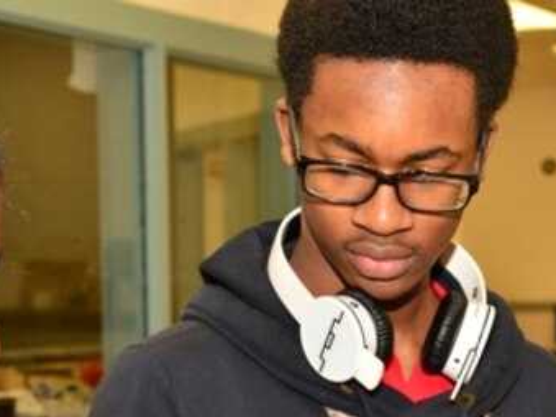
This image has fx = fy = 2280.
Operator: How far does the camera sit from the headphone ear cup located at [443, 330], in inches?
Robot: approximately 67.5 in
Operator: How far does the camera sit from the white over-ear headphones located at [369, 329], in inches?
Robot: approximately 65.0 in
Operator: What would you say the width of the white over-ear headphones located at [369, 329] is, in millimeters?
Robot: approximately 150 mm
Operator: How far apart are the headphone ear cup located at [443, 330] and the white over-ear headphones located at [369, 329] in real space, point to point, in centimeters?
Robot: approximately 8.7 cm
